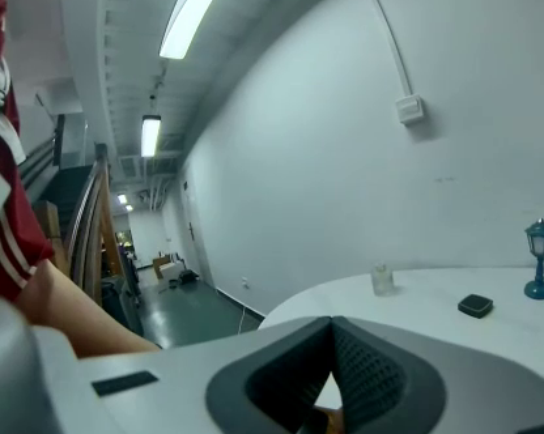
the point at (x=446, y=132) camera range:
45.7 cm
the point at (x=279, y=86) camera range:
112.3 cm
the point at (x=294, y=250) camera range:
124.5 cm
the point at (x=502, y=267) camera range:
34.6 cm
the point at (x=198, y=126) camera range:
260.8 cm
